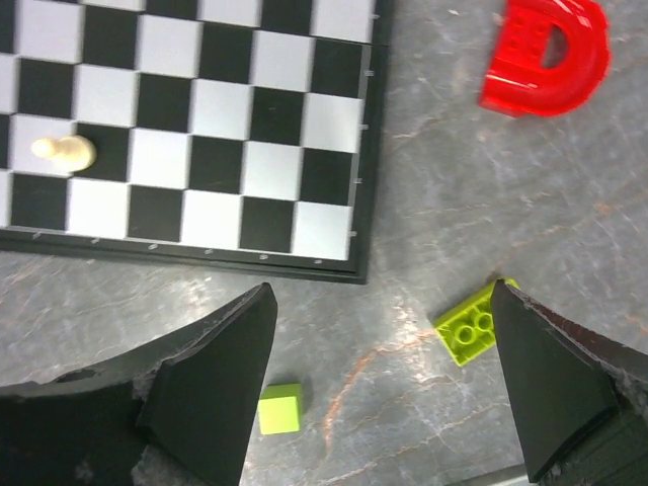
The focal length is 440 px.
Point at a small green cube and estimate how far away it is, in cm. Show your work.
Location: (280, 395)
Opposite edges: (279, 385), (279, 432)
Apparent span = 432 − 385 = 47 px
True span ≈ 3.0 cm
Distance from the camera = focal length × true span ÷ apparent span = 440 × 3.0 ÷ 47 = 28.1 cm
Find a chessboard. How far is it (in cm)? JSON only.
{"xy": [218, 93], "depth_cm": 27.8}
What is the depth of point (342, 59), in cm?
28.4
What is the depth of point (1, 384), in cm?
29.7
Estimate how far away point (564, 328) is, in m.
0.100
